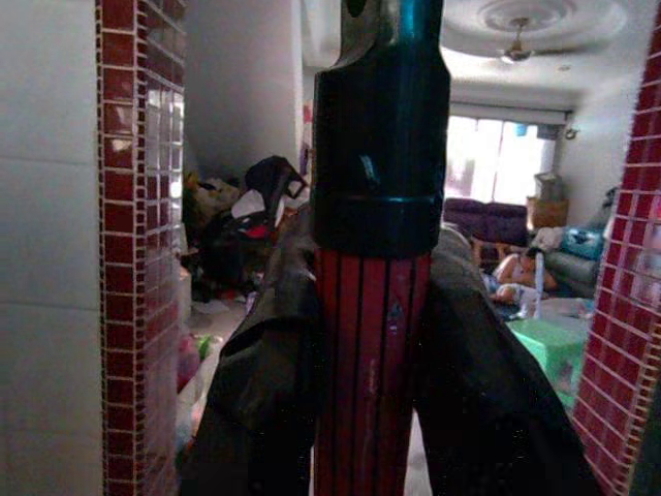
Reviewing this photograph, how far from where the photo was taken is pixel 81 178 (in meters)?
0.60

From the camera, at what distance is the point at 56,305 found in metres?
0.65

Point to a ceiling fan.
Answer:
(516, 54)

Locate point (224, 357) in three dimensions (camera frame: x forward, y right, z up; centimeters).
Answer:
(6.7, -1.8, -1.8)

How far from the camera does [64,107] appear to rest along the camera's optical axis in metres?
0.58

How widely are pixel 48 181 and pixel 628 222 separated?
3.178 feet

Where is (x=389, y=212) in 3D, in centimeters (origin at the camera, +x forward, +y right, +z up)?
(6.4, 0.8, 0.5)

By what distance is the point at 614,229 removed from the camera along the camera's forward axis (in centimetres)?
80.8

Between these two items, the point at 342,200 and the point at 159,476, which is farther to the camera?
the point at 159,476

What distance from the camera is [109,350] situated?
0.66 meters

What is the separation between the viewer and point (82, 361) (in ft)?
2.20

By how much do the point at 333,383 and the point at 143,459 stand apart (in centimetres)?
79.6

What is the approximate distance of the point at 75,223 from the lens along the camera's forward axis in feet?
2.03

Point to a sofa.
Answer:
(484, 219)

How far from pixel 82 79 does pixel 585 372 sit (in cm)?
102.3

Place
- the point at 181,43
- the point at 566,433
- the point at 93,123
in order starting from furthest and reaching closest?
the point at 181,43
the point at 93,123
the point at 566,433

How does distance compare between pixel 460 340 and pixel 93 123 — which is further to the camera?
pixel 93 123

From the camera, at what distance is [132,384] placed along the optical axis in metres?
0.68

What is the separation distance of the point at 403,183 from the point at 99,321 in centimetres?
71.0
